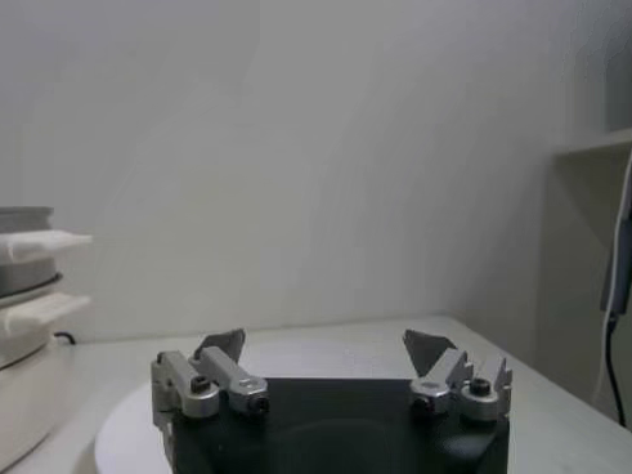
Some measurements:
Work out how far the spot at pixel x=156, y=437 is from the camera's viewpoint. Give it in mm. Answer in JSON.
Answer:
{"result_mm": 368}
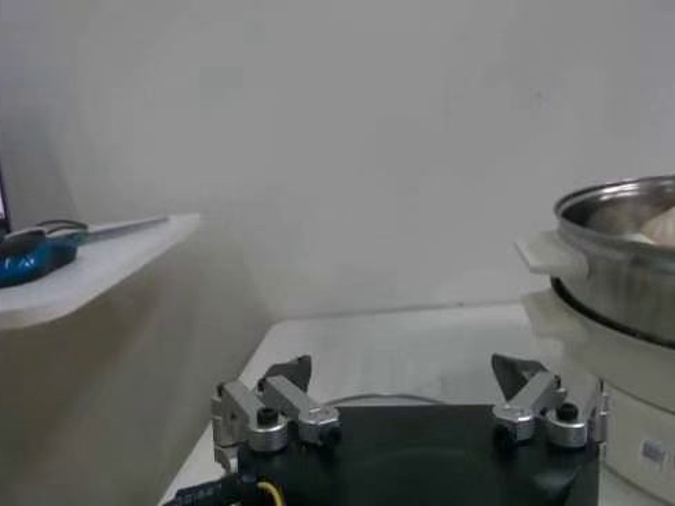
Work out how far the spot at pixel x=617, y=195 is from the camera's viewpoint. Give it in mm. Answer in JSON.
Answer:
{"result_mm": 472}
